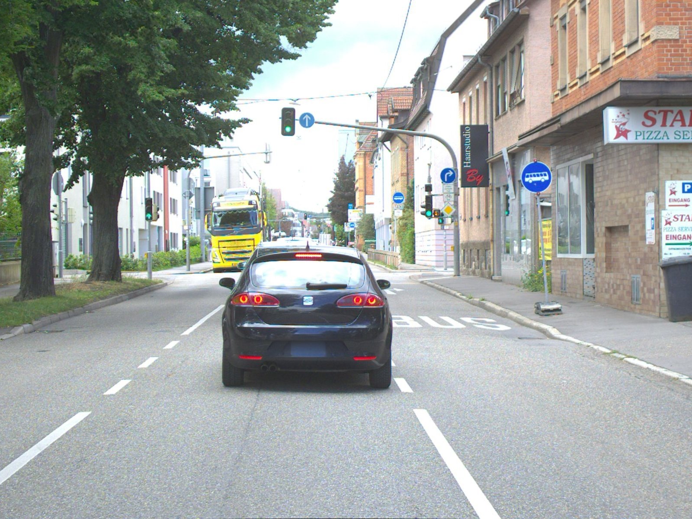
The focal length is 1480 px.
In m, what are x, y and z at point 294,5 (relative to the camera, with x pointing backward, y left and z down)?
(-42.84, 1.49, -7.30)

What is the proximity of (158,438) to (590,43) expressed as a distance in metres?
23.4

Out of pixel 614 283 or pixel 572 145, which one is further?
pixel 572 145

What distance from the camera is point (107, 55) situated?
128 feet

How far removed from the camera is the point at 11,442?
11.3m

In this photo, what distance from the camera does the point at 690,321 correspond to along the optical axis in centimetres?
2439

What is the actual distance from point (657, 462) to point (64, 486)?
418 cm

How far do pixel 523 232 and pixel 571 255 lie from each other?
25.9ft

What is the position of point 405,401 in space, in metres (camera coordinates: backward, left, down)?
(-14.09, -0.57, 1.34)

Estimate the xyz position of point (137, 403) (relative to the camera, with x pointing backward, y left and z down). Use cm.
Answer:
(-1378, 194, 133)

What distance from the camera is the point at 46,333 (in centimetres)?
2537

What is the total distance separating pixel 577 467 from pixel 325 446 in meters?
1.84

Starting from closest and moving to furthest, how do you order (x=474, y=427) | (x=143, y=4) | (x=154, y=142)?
(x=474, y=427)
(x=143, y=4)
(x=154, y=142)

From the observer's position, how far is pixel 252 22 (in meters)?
43.1

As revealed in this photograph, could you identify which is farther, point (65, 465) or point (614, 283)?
point (614, 283)

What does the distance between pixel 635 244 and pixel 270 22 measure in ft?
52.8

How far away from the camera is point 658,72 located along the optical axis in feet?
86.2

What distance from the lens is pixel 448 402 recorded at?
1406cm

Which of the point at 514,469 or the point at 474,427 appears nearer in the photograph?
the point at 514,469

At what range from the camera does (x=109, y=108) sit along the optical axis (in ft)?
145

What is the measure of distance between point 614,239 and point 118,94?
56.6 ft

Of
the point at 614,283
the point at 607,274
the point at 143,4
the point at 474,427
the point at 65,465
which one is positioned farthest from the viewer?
the point at 143,4

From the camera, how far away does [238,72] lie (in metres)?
49.6
